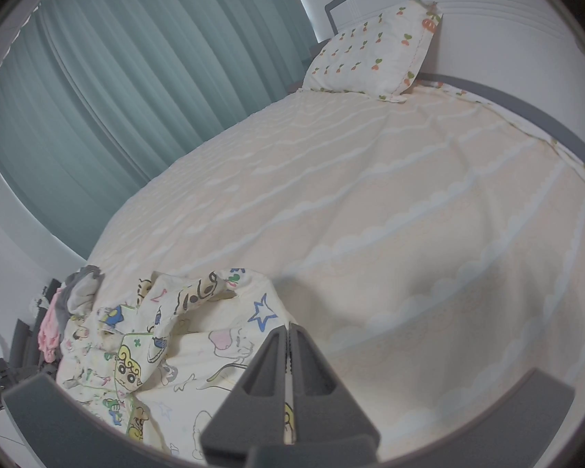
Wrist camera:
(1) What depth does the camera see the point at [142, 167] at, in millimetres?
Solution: 1111mm
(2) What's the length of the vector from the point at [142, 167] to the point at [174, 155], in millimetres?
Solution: 309mm
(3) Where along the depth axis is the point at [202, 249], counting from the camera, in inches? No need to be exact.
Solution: 10in
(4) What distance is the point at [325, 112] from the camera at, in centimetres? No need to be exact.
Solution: 42cm
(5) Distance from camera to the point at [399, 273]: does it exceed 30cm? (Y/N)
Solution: N
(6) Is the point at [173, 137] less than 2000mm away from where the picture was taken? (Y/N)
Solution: Y
